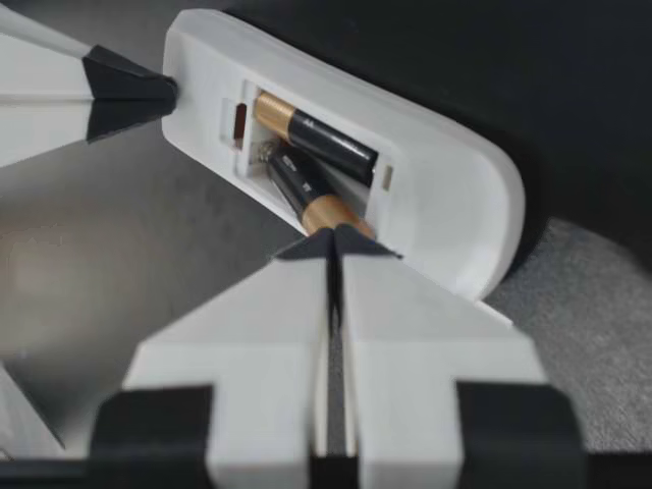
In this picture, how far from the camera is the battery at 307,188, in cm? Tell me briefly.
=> The z-distance from the camera to the battery at 307,188 is 18.3 cm.
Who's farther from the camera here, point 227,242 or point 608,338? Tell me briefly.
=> Comparing how far point 227,242 and point 608,338 are from the camera, the farther is point 227,242.
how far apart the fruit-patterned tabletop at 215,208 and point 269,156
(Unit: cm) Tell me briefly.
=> I can't see the fruit-patterned tabletop here.
